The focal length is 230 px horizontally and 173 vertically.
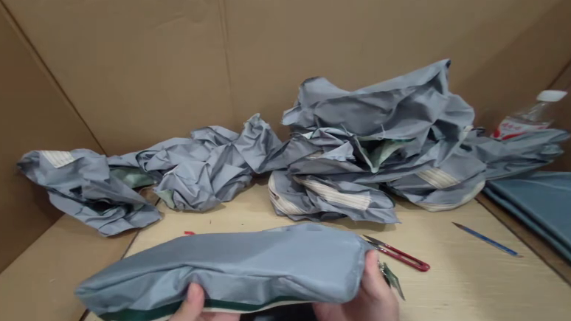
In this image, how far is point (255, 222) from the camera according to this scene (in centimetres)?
42.6

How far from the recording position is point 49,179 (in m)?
0.331

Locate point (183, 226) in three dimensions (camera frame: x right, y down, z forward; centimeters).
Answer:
(-19.2, 16.5, 40.4)

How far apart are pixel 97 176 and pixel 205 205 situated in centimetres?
18.6

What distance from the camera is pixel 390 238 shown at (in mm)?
412

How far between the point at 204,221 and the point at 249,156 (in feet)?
0.648

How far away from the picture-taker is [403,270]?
13.65 inches

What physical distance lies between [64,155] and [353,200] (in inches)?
18.69

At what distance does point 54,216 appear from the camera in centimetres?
38.8

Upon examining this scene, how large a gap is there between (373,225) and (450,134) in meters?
0.228

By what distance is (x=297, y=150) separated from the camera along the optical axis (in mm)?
403

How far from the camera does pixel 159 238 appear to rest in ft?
1.204

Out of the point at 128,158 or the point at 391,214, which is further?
the point at 128,158

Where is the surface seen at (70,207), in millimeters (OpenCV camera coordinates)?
(-363, 103, 342)

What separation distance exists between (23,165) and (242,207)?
382 millimetres

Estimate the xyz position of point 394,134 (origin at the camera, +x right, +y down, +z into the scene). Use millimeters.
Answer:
(145, -44, 351)

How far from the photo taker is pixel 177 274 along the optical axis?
15.2 centimetres

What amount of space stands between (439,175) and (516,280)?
0.229m

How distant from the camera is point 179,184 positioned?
0.401 meters
